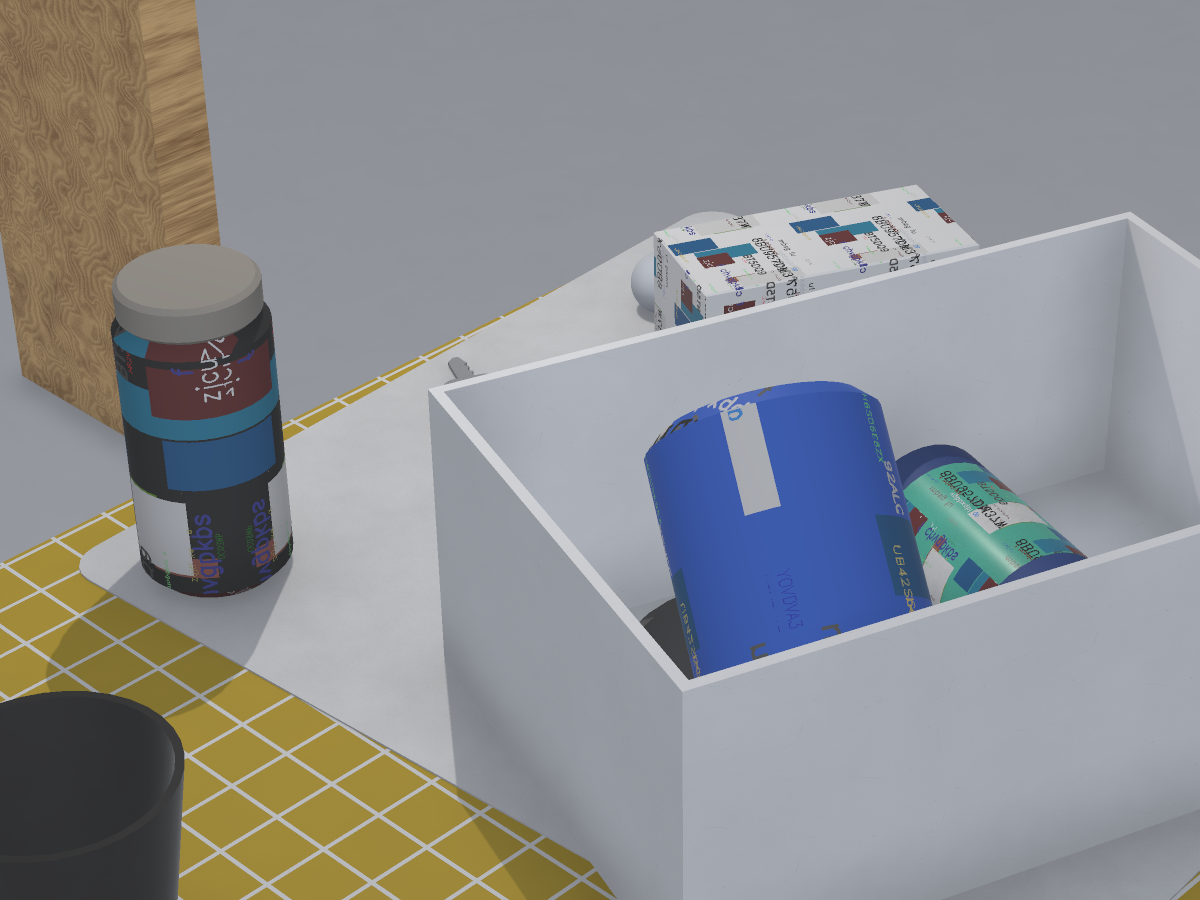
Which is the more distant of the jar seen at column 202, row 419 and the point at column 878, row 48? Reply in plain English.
The point at column 878, row 48 is deeper.

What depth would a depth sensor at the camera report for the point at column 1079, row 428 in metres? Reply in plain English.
About 1.111 m from the camera.

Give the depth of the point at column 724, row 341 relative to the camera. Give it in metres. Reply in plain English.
It's roughly 1.008 m from the lens.

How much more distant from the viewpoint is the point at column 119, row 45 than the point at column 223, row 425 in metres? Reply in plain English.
Around 1.485 m, I think.

